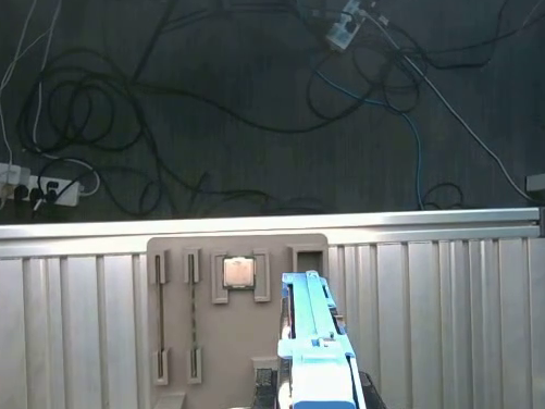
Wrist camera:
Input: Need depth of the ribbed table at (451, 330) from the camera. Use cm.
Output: That's 51.4 cm.
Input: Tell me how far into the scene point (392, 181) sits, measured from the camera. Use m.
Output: About 1.370 m from the camera.
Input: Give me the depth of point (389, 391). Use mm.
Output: It's 503 mm away.
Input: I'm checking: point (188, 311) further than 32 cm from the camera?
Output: Yes.
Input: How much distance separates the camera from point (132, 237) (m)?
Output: It's about 0.495 m away.
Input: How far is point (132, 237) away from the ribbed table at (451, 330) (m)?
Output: I get 0.399 m.
